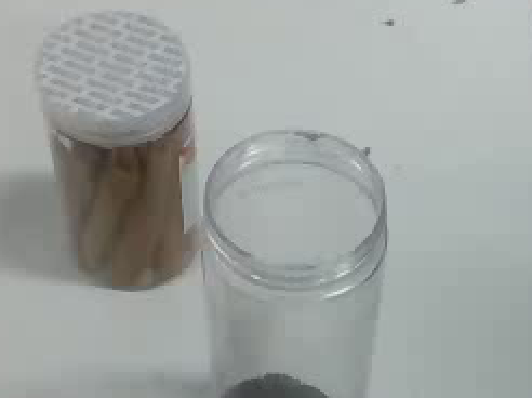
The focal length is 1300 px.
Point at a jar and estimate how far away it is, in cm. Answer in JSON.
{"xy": [111, 70], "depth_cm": 54.3}
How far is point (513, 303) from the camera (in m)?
0.633
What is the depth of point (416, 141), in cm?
68.9
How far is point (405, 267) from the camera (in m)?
0.642
